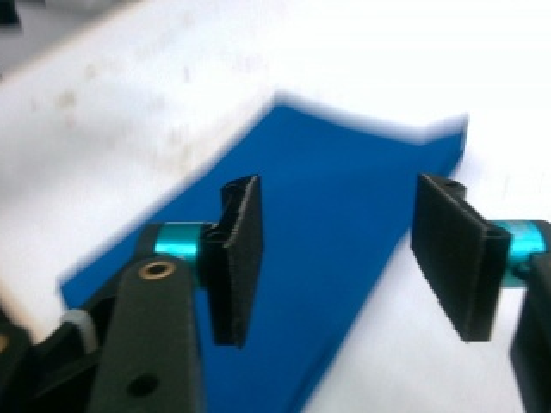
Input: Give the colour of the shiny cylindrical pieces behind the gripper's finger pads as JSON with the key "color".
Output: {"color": "teal"}
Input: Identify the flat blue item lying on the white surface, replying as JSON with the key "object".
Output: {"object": "cloth"}
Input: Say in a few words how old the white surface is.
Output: Can't tell its age from a photo.
Input: What's the depth of the cloth at 324,250 in this frame, in cm? Digits only.
Output: 22.0
Input: What margin of depth does point 393,179 have over point 176,272, in cm? Digits only.
Output: 16.7
